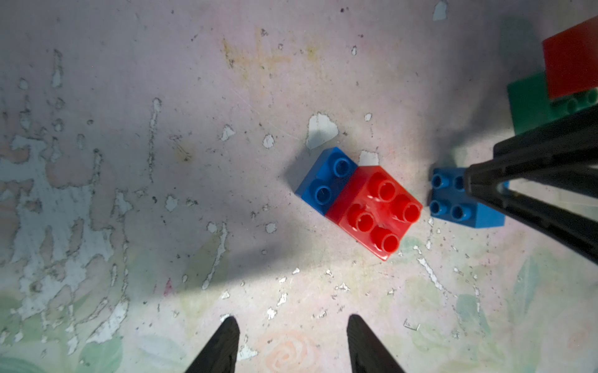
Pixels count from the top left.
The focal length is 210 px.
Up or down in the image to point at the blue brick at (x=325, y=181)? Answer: up
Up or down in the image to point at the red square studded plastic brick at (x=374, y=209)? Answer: up
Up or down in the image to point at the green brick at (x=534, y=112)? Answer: up
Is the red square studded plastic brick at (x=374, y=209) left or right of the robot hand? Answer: right
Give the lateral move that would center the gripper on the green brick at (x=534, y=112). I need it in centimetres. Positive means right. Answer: 15.2
